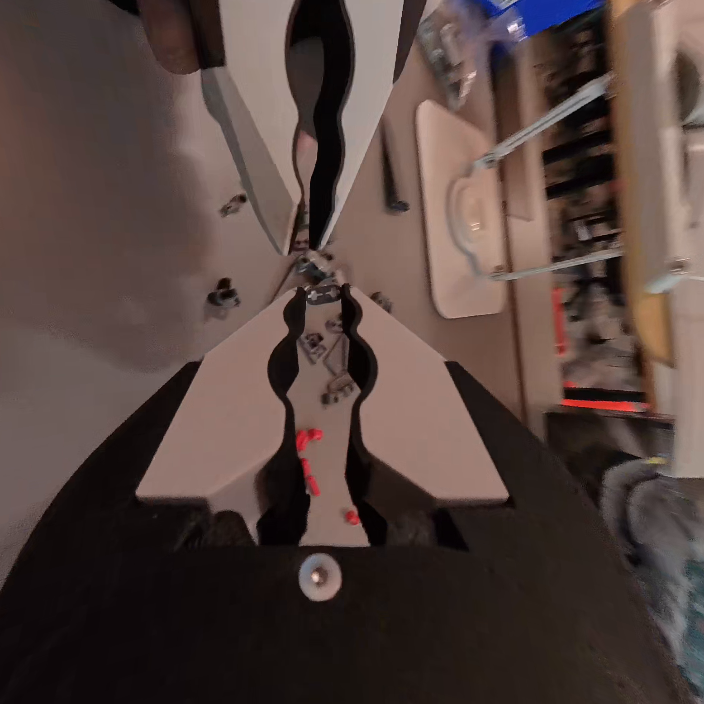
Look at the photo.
Query: Give me the depth of the point at [457, 20].
Result: About 36.4 cm.
Query: Answer this for the image: the point at [286, 337] closer to the camera than the table near [7, 126]?
Result: Yes.
Query: Could you check which is nearer to the camera, the point at [402, 555] or the point at [232, 116]?
Result: The point at [402, 555].
Query: Depth to the point at [126, 20], please.
Result: About 16.9 cm.
Query: I'd like the distance from the camera to the point at [406, 304].
Result: About 34.0 cm.
Query: How far away from the viewer does the point at [496, 45] sit?
Result: About 50.0 cm.
Query: Please determine how far apart the point at [286, 337] and the point at [402, 555] are.
Result: About 6.3 cm.
